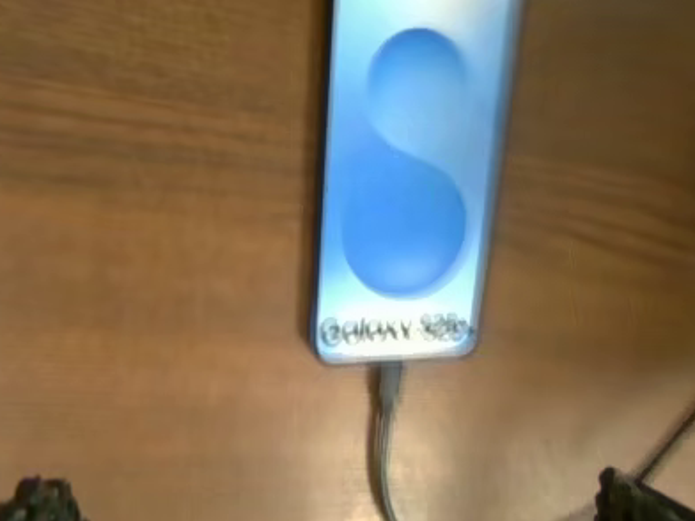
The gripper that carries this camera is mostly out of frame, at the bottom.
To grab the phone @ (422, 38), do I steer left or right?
Right.
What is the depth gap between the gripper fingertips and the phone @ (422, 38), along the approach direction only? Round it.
About 6 inches.
